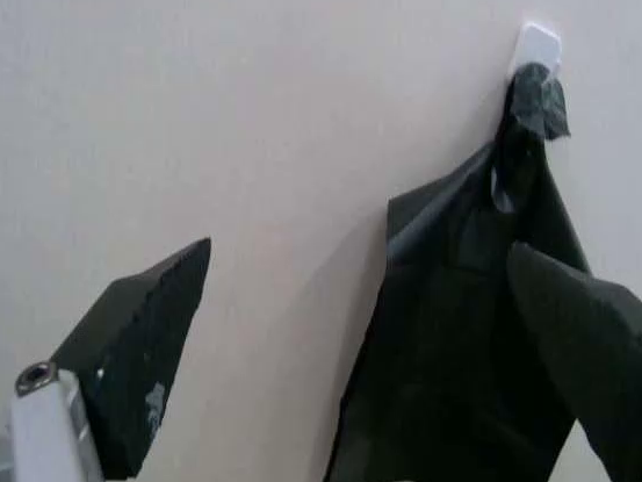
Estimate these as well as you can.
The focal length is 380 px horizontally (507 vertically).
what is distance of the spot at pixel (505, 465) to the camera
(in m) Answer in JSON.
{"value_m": 0.422}
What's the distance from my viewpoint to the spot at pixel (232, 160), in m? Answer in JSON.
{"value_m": 0.364}
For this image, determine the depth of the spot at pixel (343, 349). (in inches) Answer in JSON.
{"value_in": 16.7}
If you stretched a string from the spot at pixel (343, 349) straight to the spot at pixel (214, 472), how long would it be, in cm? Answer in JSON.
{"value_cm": 18.7}
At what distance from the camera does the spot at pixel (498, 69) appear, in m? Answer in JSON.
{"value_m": 0.390}
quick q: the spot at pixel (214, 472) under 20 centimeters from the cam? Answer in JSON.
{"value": false}
